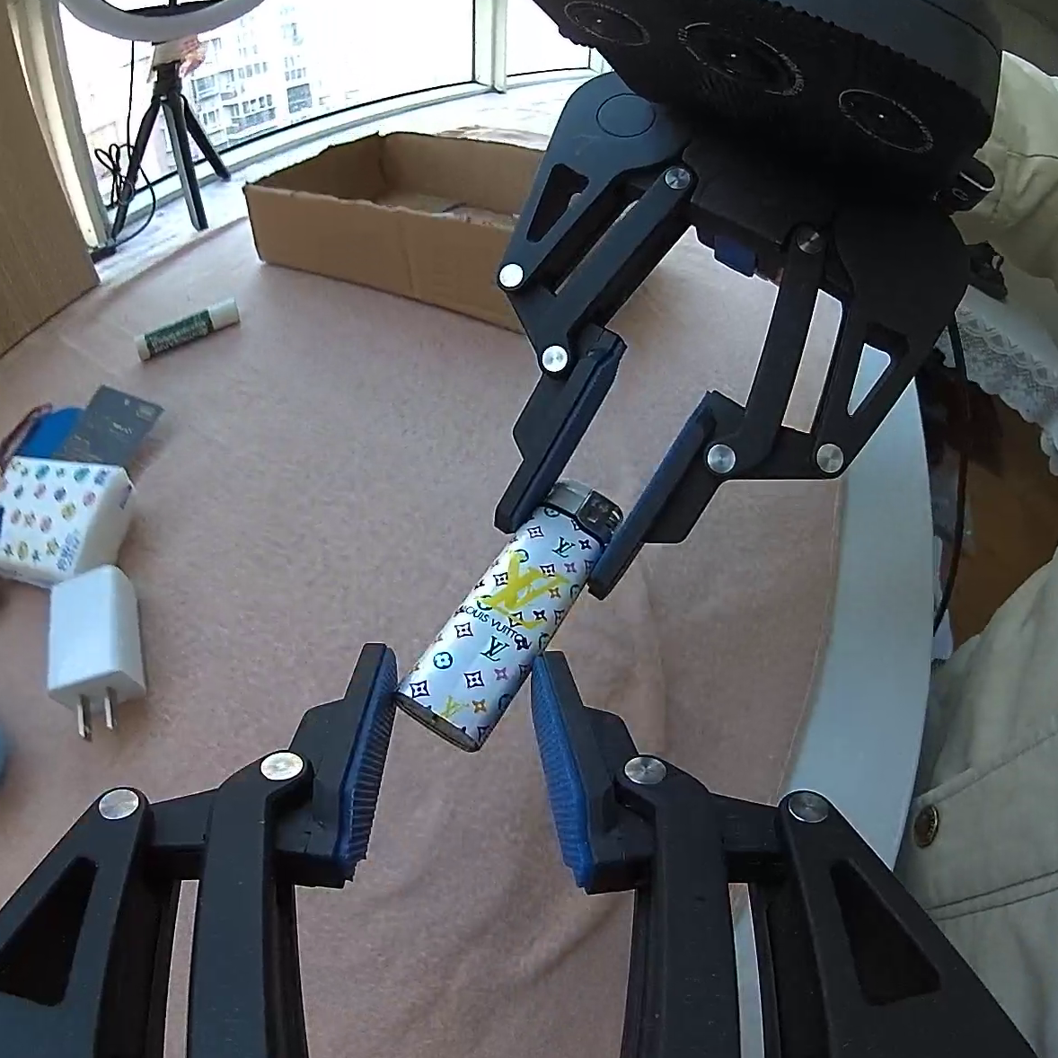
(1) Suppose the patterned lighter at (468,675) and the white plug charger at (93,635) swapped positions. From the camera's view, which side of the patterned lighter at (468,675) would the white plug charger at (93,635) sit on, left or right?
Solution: right
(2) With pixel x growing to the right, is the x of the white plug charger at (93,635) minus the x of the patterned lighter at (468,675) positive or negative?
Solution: negative
